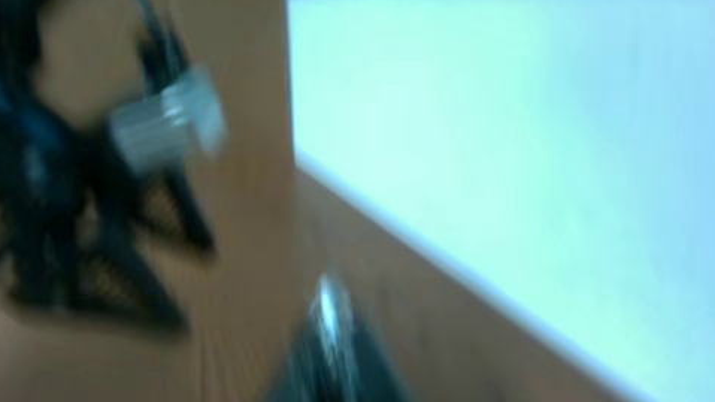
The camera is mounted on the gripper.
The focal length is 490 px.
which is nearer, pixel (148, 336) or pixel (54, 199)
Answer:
Pixel (54, 199).
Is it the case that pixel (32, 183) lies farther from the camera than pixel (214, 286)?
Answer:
No.
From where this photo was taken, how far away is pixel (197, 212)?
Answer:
30.2 centimeters.
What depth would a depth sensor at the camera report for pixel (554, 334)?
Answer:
53.3 centimeters.
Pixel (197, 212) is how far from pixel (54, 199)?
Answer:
9.6 centimeters.
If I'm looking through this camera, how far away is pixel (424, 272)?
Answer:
65.1 centimeters.
